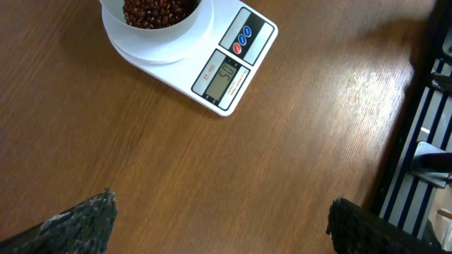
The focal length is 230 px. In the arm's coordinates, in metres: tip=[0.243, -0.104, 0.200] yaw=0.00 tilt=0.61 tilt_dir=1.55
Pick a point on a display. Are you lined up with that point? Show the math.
Display: at (222, 80)
Where the gripper would land, going straight down: (223, 178)
Error right in the picture ≈ -0.002 m
Error up in the picture ≈ 0.127 m
Picture right, in the arm's axes = (cos(yaw), sin(yaw)) = (cos(0.00), sin(0.00)) = (1.000, 0.000)
Picture up, in the arm's axes = (-sin(yaw), cos(yaw)) = (0.000, 1.000)
Move = error right × picture right + error up × picture up = -0.002 × (1.000, 0.000) + 0.127 × (0.000, 1.000) = (-0.002, 0.127) m
Target = tip + move = (0.243, -0.104) + (-0.002, 0.127) = (0.241, 0.023) m
Length of the move = √((-0.002)² + 0.127²) = 0.127 m
Lined up (within 0.02 m)? 0.127 ≥ 0.02, so no
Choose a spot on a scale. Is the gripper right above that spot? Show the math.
Scale: at (206, 62)
Where the gripper would land, going straight down: (223, 178)
Error right in the picture ≈ -0.023 m
Error up in the picture ≈ 0.151 m
Picture right, in the arm's axes = (cos(yaw), sin(yaw)) = (cos(0.00), sin(0.00)) = (1.000, 0.000)
Picture up, in the arm's axes = (-sin(yaw), cos(yaw)) = (0.000, 1.000)
Move = error right × picture right + error up × picture up = -0.023 × (1.000, 0.000) + 0.151 × (0.000, 1.000) = (-0.023, 0.151) m
Target = tip + move = (0.243, -0.104) + (-0.023, 0.151) = (0.220, 0.047) m
Length of the move = √((-0.023)² + 0.151²) = 0.153 m
Lined up (within 0.02 m)? 0.153 ≥ 0.02, so no
